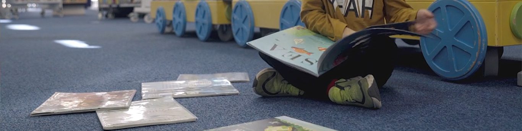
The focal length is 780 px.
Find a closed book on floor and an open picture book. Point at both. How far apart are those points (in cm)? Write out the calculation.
Closed book on floor: pixel (84, 102), depth ≈ 232.3 cm
Open picture book: pixel (320, 46), depth ≈ 228.7 cm
Gap across the image ≈ 71.9 cm
Depth gap = 232.3 - 228.7 = 3.6 cm
Distance = √(gap across the image² + depth gap²) = √(71.9² + 3.6²) = 72.0 cm
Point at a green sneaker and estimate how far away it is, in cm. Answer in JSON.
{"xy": [356, 92], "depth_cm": 218.4}
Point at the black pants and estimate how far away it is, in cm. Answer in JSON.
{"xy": [349, 68], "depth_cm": 227.4}
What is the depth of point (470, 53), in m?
2.498
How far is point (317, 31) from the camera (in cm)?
236.3
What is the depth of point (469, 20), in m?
2.477
